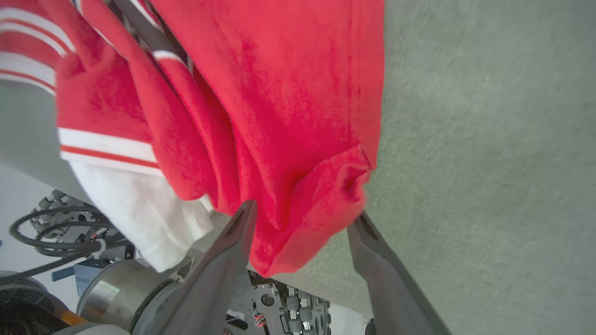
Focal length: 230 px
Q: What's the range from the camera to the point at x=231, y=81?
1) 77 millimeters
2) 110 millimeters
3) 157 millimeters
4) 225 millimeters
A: 2) 110 millimeters
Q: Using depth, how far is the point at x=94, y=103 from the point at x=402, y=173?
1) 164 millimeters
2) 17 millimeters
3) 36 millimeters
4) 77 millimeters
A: 1) 164 millimeters
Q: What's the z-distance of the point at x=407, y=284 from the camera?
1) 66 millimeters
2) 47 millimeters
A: 1) 66 millimeters
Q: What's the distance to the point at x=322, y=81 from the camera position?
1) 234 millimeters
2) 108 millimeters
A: 2) 108 millimeters
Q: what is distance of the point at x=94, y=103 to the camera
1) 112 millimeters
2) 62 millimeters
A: 1) 112 millimeters
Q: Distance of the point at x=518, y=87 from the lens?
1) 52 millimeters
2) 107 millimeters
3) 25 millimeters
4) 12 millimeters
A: 2) 107 millimeters
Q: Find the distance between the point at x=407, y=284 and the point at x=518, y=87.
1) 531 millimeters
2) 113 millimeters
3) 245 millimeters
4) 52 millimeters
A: 2) 113 millimeters
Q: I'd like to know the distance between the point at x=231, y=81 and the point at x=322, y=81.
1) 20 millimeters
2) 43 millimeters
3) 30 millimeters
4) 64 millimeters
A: 2) 43 millimeters
